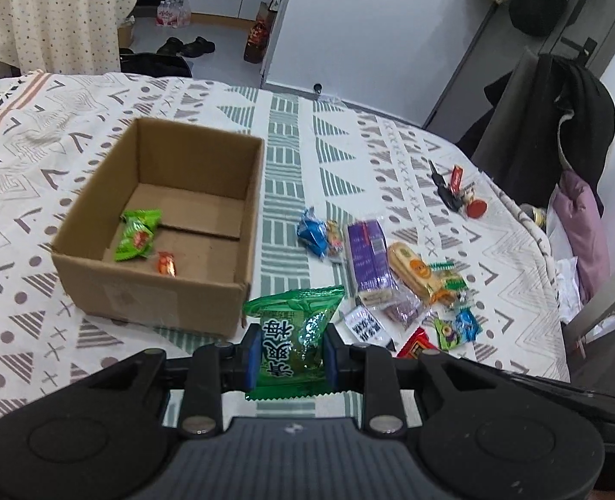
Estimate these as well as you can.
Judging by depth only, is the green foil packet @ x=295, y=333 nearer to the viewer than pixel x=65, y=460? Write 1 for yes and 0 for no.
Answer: 0
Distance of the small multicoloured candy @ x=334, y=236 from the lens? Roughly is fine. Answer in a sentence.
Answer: The camera sees the small multicoloured candy @ x=334, y=236 at a depth of 40 centimetres.
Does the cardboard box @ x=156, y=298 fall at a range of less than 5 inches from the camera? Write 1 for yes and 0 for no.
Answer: 0
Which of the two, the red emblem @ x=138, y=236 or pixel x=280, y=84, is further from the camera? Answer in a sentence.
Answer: Of the red emblem @ x=138, y=236 and pixel x=280, y=84, the one farther from the camera is pixel x=280, y=84.
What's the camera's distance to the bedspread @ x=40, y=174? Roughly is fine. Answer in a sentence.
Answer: The distance from the camera to the bedspread @ x=40, y=174 is 33 centimetres.
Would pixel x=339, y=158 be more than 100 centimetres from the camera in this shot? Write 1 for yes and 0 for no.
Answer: 0
